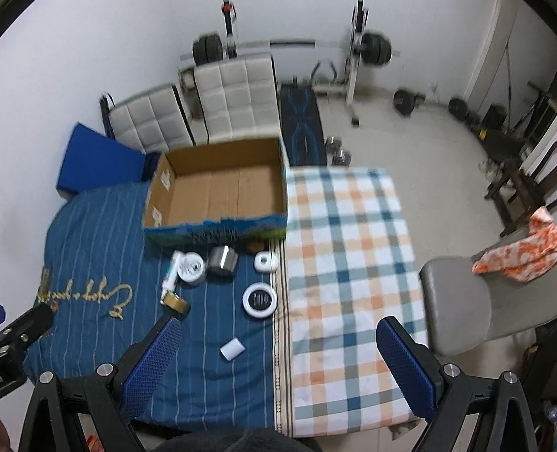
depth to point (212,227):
51.8 centimetres.
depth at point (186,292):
53.9 centimetres.
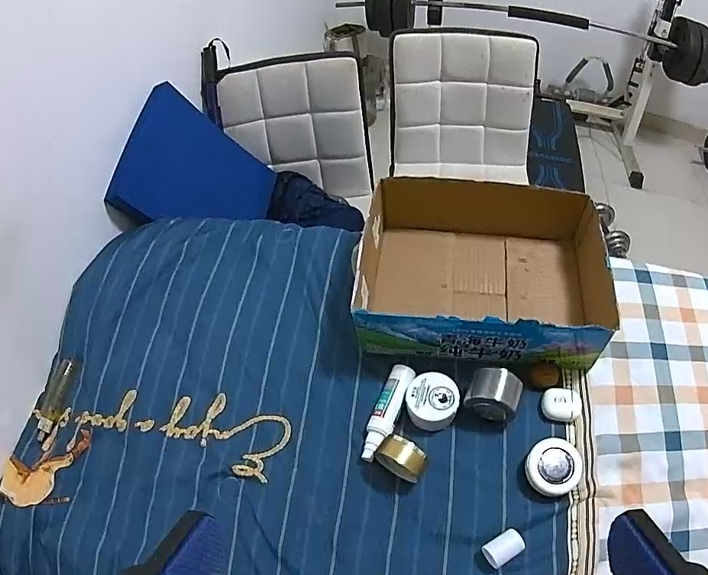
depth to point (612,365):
60.7 centimetres.
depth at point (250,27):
129.6 centimetres.
